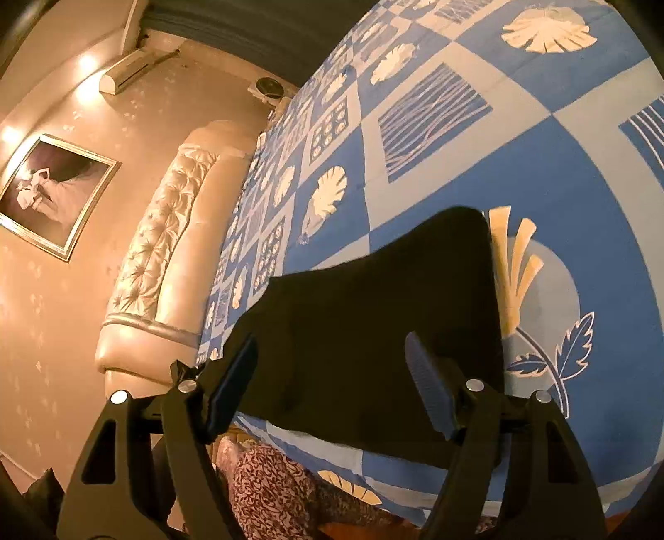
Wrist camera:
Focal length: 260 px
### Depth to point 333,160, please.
Point 333,160 sits about 44.5 cm away.

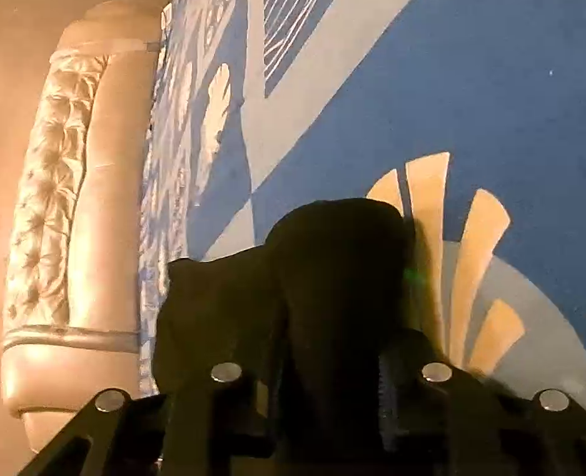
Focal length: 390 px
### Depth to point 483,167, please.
Point 483,167 sits about 8.3 cm away.

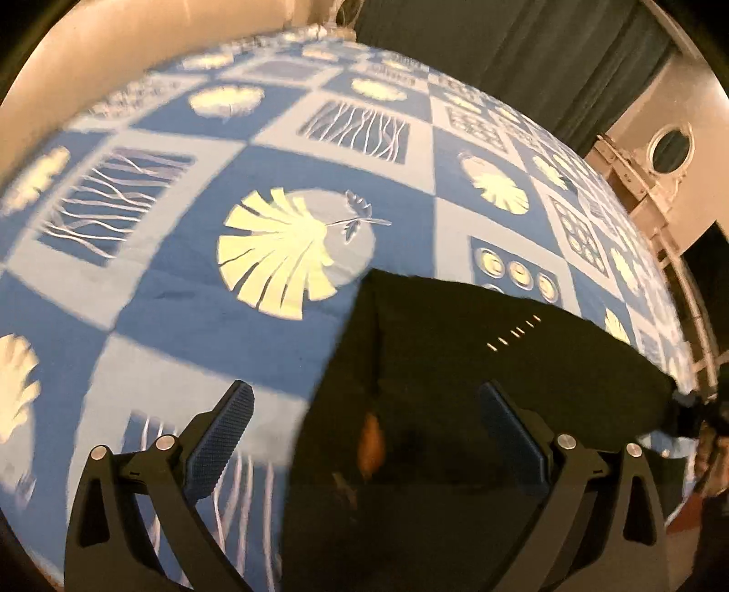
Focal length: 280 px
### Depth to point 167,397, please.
Point 167,397 sits about 12.7 cm away.

